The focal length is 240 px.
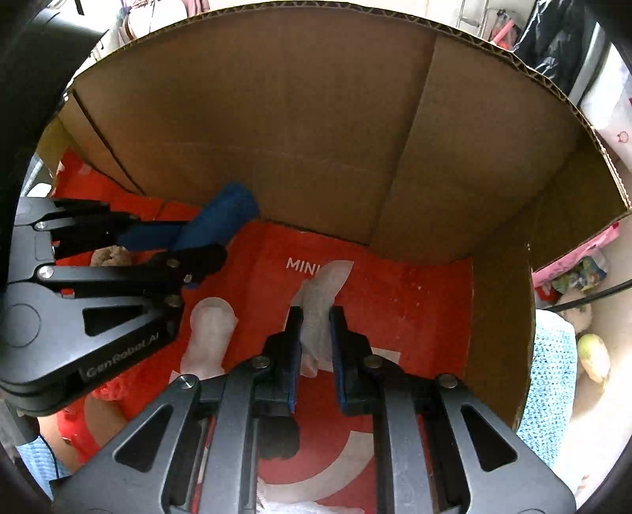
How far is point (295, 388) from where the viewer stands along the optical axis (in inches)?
2.96

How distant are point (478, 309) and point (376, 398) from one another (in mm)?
83

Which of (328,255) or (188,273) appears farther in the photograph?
(328,255)

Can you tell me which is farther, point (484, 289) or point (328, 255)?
point (328, 255)

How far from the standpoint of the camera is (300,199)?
0.133m

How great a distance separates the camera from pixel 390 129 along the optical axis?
0.075 metres

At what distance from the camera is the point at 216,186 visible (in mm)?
143

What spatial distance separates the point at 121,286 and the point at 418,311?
0.160 meters

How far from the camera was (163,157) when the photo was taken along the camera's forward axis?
0.410ft

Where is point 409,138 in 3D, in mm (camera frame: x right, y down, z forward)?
(34, -40, 75)

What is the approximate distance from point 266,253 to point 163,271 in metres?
0.077

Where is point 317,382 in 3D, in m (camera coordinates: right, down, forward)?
(0.002, 0.077, 0.130)

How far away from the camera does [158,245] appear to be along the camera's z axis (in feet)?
0.442

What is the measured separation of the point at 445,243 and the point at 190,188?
170 millimetres

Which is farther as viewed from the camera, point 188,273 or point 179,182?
point 179,182

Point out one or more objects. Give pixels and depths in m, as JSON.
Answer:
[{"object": "pale white soft cloth", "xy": [319, 300], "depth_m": 0.134}]

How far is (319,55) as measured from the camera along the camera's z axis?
0.056 metres

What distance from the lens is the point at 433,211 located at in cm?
10.5
